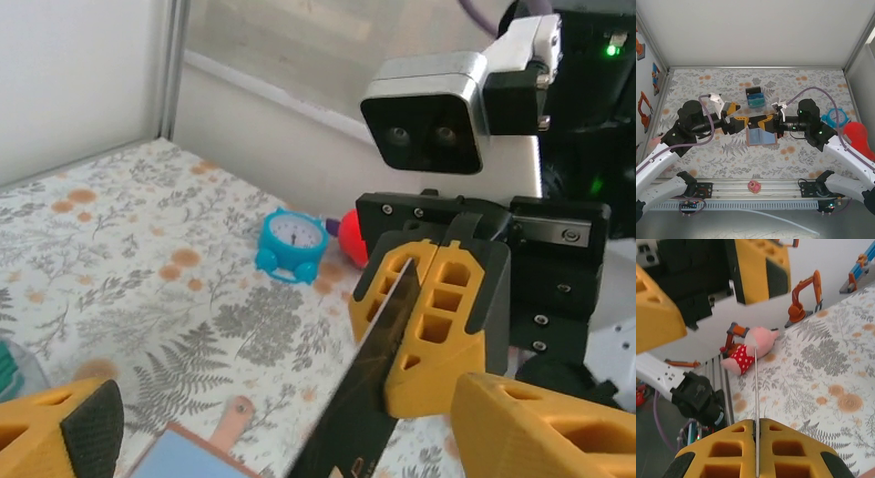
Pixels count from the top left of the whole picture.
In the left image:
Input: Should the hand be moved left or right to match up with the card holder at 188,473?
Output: left
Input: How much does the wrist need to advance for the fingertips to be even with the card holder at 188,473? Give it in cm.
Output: 18.3
